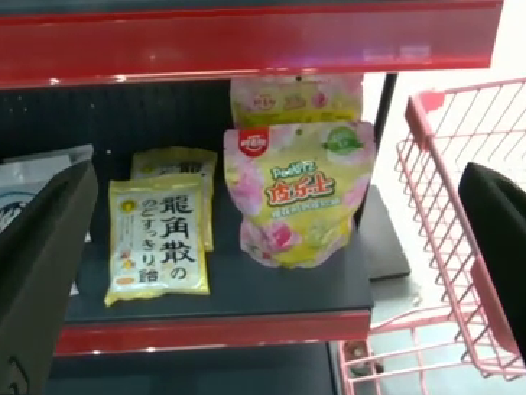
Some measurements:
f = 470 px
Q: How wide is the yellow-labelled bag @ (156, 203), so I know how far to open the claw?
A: 4.9 in
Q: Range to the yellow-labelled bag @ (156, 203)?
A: 25.9 in
